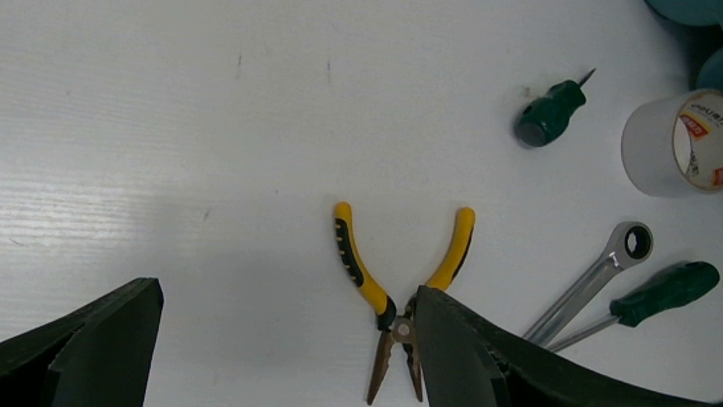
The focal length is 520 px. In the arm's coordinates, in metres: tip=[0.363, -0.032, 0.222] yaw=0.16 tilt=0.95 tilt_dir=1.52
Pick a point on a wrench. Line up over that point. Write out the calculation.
Wrench: pixel (626, 251)
Going straight down, the gripper lands at: (207, 270)
Error right in the picture ≈ 0.347 m
Error up in the picture ≈ 0.017 m
Picture right, in the arm's axes = (cos(yaw), sin(yaw)) = (cos(0.16), sin(0.16)) = (0.987, 0.159)
Picture up, in the arm's axes = (-sin(yaw), cos(yaw)) = (-0.159, 0.987)
Move = error right × picture right + error up × picture up = 0.347 × (0.987, 0.159) + 0.017 × (-0.159, 0.987) = (0.340, 0.072) m
Goal = tip + move = (0.363, -0.032) + (0.340, 0.072) = (0.703, 0.040) m
Length of the move = √(0.340² + 0.072²) = 0.348 m
Already lined up (within 0.02 m)? 0.348 ≥ 0.02, so no
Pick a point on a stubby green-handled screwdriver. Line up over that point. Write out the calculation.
Stubby green-handled screwdriver: pixel (544, 119)
Going straight down, the gripper lands at: (207, 270)
Error right in the picture ≈ 0.242 m
Error up in the picture ≈ 0.114 m
Picture right, in the arm's axes = (cos(yaw), sin(yaw)) = (cos(0.16), sin(0.16)) = (0.987, 0.159)
Picture up, in the arm's axes = (-sin(yaw), cos(yaw)) = (-0.159, 0.987)
Move = error right × picture right + error up × picture up = 0.242 × (0.987, 0.159) + 0.114 × (-0.159, 0.987) = (0.221, 0.151) m
Goal = tip + move = (0.363, -0.032) + (0.221, 0.151) = (0.584, 0.119) m
Length of the move = √(0.221² + 0.151²) = 0.268 m
Already lined up (within 0.02 m)? 0.268 ≥ 0.02, so no
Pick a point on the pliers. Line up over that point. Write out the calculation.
Pliers: pixel (397, 328)
Going straight down, the gripper lands at: (207, 270)
Error right in the picture ≈ 0.136 m
Error up in the picture ≈ -0.041 m
Picture right, in the arm's axes = (cos(yaw), sin(yaw)) = (cos(0.16), sin(0.16)) = (0.987, 0.159)
Picture up, in the arm's axes = (-sin(yaw), cos(yaw)) = (-0.159, 0.987)
Move = error right × picture right + error up × picture up = 0.136 × (0.987, 0.159) + (-0.041) × (-0.159, 0.987) = (0.141, -0.019) m
Goal = tip + move = (0.363, -0.032) + (0.141, -0.019) = (0.504, -0.051) m
Length of the move = √(0.141² + (-0.019)²) = 0.142 m
Already lined up (within 0.02 m)? 0.142 ≥ 0.02, so no
